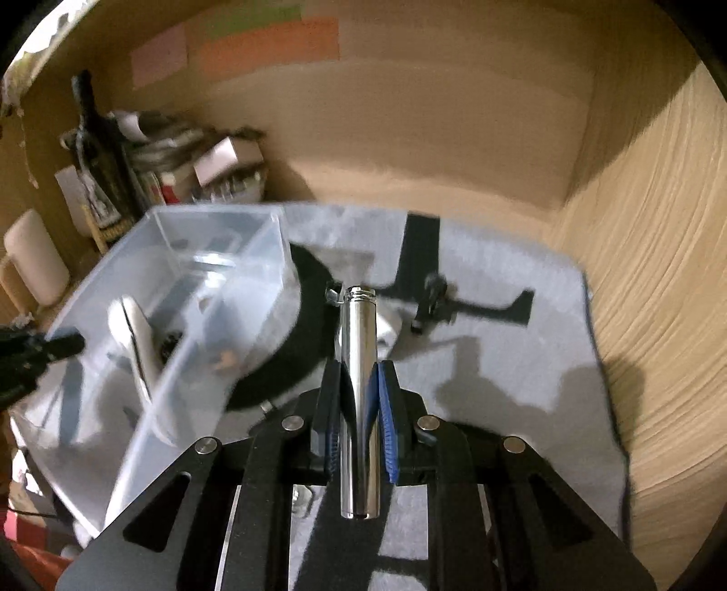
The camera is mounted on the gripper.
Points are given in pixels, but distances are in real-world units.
The straight-line distance between point (243, 158) and point (411, 348) is 0.30 m.
The estimated distance from point (525, 162) to point (534, 154) is 0.02 m.
Measured in 3D, the distance from point (390, 342) to point (400, 218) is 0.19 m.
Comparing how far point (525, 162) and point (411, 348) are from the camera, the nearer is point (411, 348).
As far as I can tell, point (400, 218) is 0.33 m from the camera.
In the depth comparison of point (534, 154) and point (390, 342), the closer one is point (390, 342).
